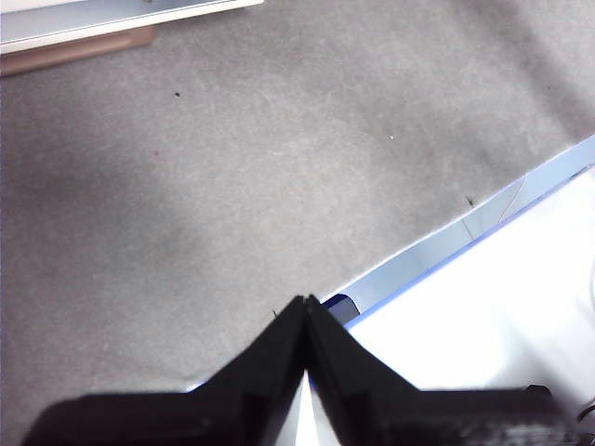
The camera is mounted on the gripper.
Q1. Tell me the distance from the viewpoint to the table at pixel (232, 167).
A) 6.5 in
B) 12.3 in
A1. B)

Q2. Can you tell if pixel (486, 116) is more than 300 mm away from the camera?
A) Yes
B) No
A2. A)

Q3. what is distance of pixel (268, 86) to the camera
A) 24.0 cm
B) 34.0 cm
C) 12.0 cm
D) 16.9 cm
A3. B)

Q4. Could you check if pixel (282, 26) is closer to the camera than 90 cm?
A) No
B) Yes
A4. B)

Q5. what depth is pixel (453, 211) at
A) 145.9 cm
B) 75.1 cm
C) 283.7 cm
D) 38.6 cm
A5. D)

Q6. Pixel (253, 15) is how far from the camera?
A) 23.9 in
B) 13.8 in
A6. B)

